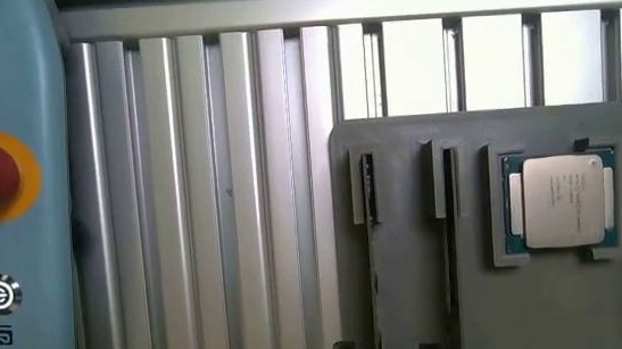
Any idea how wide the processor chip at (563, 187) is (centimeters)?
Something like 3.8 centimeters.
